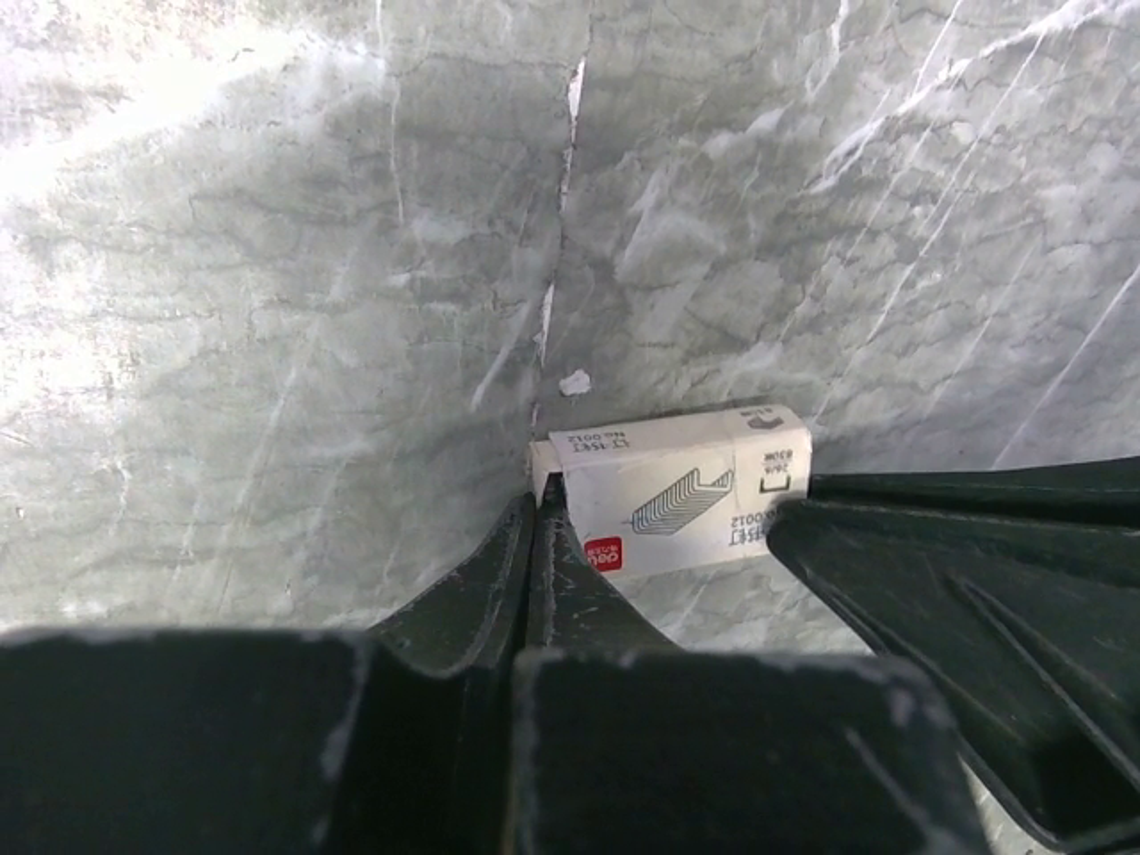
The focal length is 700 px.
* **the cream cardboard box @ x=683, y=490 length (meters):** 0.054
* **object width the cream cardboard box @ x=683, y=490 (meters):** 0.033
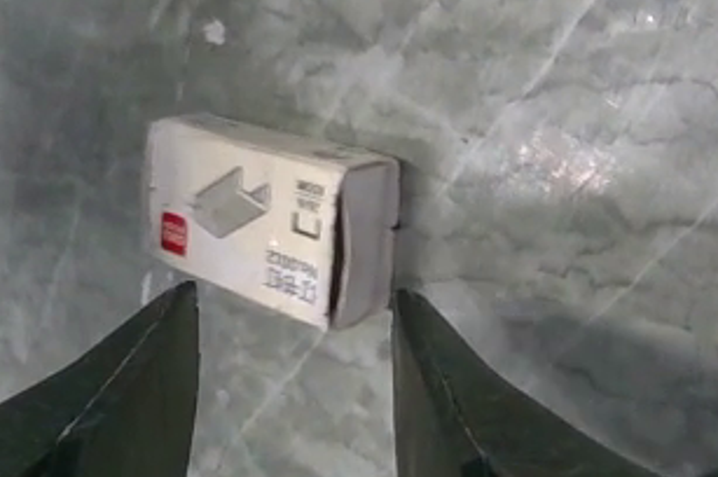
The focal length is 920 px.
* **object width the box @ x=274, y=216 (meters):** 0.033
